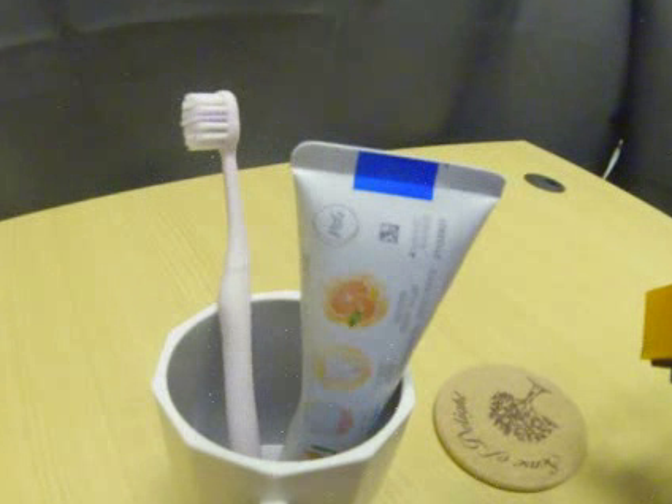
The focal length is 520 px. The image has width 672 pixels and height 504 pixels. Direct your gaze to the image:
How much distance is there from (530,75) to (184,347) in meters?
1.062

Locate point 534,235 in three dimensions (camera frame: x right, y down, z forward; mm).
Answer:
(229, -27, 553)

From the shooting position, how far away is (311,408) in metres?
0.158

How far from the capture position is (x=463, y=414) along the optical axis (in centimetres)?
29.8

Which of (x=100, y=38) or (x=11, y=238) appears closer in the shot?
(x=11, y=238)

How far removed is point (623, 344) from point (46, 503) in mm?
450

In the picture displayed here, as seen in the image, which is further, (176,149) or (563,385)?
(176,149)

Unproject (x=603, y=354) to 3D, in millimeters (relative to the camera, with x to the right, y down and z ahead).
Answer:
(226, 86, 375)

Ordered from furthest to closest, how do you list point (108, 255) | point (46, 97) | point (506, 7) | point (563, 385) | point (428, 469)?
1. point (506, 7)
2. point (46, 97)
3. point (108, 255)
4. point (563, 385)
5. point (428, 469)

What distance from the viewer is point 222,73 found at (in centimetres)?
69.6

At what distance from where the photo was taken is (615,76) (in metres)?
1.073

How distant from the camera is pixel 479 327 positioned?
0.386 meters

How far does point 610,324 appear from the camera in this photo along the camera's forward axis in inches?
16.30

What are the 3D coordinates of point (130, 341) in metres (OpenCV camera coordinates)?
(-0.143, 0.069, 0.327)

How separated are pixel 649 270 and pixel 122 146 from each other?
711 millimetres

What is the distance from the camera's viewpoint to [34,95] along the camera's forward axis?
56.7 cm

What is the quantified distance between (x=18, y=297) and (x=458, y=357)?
1.152ft

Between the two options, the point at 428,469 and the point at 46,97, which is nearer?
the point at 428,469

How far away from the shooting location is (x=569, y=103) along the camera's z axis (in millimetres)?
1068

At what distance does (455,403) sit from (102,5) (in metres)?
0.675

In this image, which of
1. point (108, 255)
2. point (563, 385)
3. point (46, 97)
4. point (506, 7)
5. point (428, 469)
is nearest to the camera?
point (428, 469)

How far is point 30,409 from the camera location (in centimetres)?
25.6

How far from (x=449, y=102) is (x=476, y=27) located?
18.9cm
